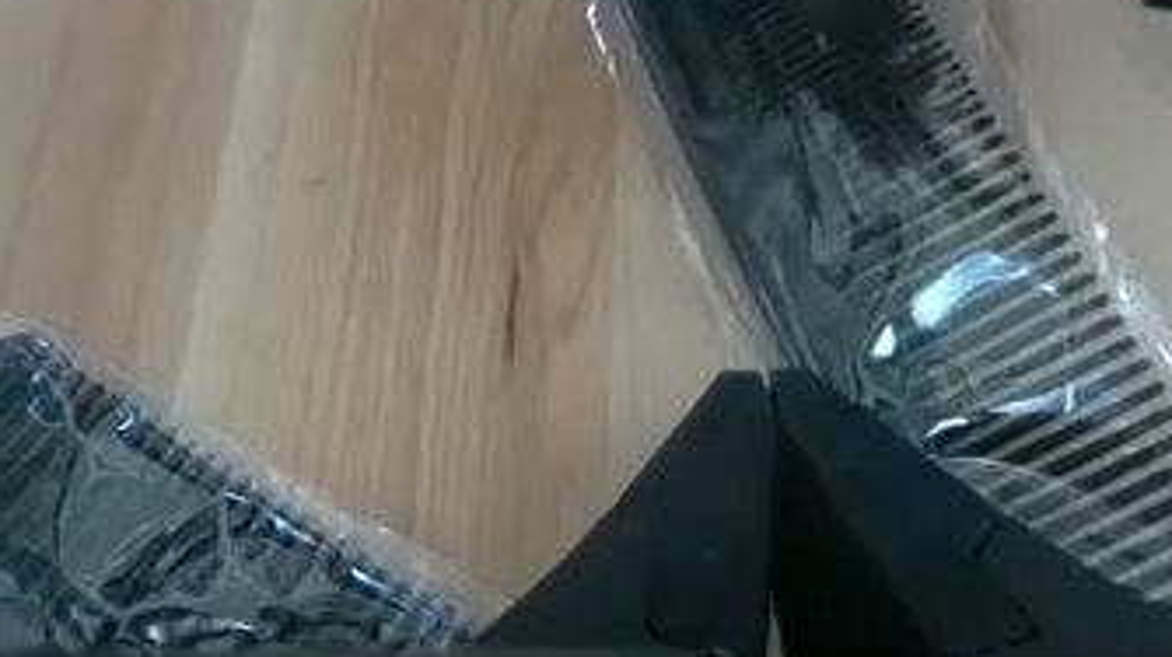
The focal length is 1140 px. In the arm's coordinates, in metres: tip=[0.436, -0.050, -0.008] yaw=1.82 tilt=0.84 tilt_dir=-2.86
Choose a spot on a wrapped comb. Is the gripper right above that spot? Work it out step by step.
Wrapped comb: at (911, 249)
Going straight down, the gripper lands at: (779, 429)
Error right in the image ≈ 0.015 m
Error up in the image ≈ 0.018 m
Image right, in the arm's axes = (cos(yaw), sin(yaw)) = (cos(1.82), sin(1.82)) = (-0.247, 0.969)
Image up, in the arm's axes = (-sin(yaw), cos(yaw)) = (-0.969, -0.247)
Move = error right × image right + error up × image up = 0.015 × (-0.247, 0.969) + 0.018 × (-0.969, -0.247) = (-0.021, 0.010) m
Target = tip + move = (0.436, -0.050) + (-0.021, 0.010) = (0.415, -0.040) m
Length of the move = √((-0.021)² + 0.010²) = 0.023 m
Lined up (within 0.02 m)? 0.023 ≥ 0.02, so no
